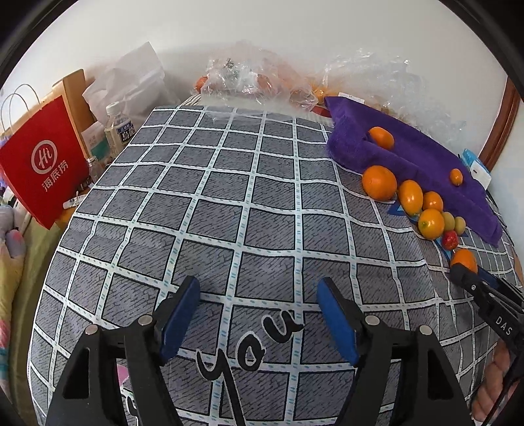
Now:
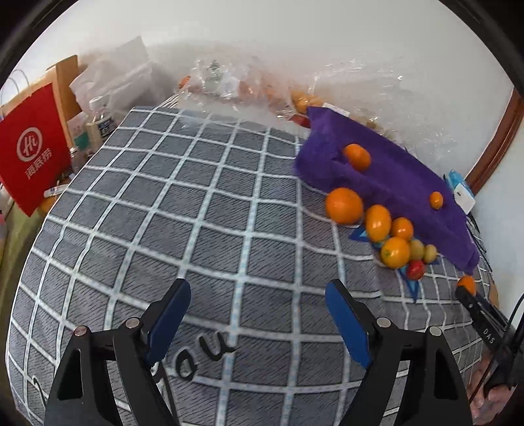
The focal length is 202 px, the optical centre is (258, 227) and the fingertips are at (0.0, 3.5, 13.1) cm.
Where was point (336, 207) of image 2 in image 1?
[373, 184]
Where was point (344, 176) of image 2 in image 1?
[376, 154]
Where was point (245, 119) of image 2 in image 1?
[269, 110]
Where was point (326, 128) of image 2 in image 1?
[348, 114]
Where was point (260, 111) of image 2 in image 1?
[282, 103]
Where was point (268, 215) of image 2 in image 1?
[313, 193]
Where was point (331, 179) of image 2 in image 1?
[363, 159]
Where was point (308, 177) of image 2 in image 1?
[342, 159]
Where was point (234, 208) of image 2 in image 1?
[279, 190]
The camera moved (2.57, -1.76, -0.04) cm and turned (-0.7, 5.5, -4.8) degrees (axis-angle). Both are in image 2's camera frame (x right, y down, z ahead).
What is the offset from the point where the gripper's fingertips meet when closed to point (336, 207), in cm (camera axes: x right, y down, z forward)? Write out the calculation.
Match in image 1: (373, 184)
Lens distortion: too large to triangulate
Depth ≈ 18.4 cm
Right of the camera ≈ 7.5 cm
Down from the camera ≈ -1.9 cm
From the fingertips = (right, down, depth) - fingertips = (7.5, -1.9, 18.4) - (0.0, 3.5, 13.1) = (7.5, -5.4, 5.3) cm
Between the fingers? no
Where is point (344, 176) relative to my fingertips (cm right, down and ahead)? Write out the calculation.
Match in image 1: (376, 154)
Lens distortion: too large to triangulate
Depth ≈ 19.4 cm
Right of the camera ≈ 9.0 cm
Down from the camera ≈ -5.4 cm
From the fingertips = (right, down, depth) - fingertips = (9.0, -5.4, 19.4) - (0.0, 3.5, 13.1) = (9.0, -8.9, 6.3) cm
Between the fingers? no
